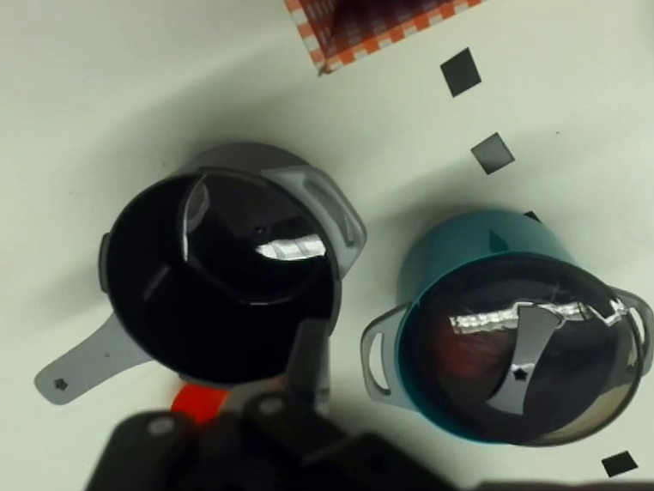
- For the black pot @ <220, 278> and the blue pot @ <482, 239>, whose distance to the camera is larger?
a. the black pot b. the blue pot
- a. the black pot
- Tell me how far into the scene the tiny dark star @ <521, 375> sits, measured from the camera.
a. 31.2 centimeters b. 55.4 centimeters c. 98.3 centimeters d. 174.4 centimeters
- a. 31.2 centimeters
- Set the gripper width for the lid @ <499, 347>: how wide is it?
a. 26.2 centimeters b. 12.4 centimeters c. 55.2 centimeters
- b. 12.4 centimeters
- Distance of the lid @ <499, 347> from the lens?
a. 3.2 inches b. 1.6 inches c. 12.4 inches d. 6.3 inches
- c. 12.4 inches
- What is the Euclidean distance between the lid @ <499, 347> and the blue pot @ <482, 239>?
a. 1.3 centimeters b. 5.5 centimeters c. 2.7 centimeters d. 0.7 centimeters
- b. 5.5 centimeters
